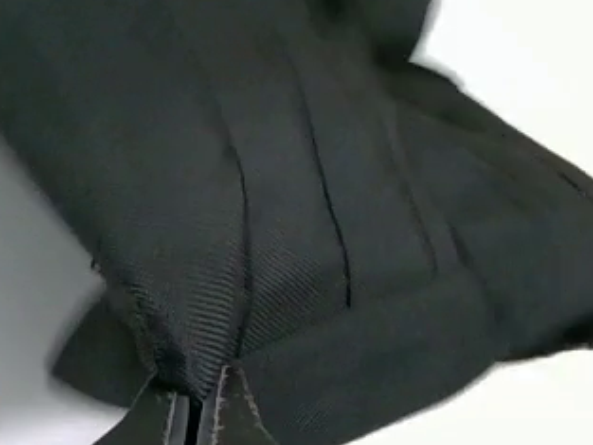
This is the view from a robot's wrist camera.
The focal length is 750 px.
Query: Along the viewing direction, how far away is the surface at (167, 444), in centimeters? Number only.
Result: 9.6
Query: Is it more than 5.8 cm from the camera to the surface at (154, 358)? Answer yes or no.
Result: Yes.
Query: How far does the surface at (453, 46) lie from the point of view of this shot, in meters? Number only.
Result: 0.594
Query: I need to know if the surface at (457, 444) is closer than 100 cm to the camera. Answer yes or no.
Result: Yes.
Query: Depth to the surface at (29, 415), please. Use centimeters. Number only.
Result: 26.1
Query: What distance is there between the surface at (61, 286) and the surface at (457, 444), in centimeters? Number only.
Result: 33.6
